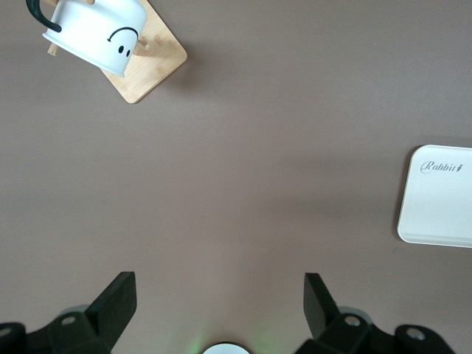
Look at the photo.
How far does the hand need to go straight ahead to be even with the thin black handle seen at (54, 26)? 15.7 centimeters
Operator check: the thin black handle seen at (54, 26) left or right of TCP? left
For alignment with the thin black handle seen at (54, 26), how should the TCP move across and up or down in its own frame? left 18.6 centimeters, up 21.3 centimeters
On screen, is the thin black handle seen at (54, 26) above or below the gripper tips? above
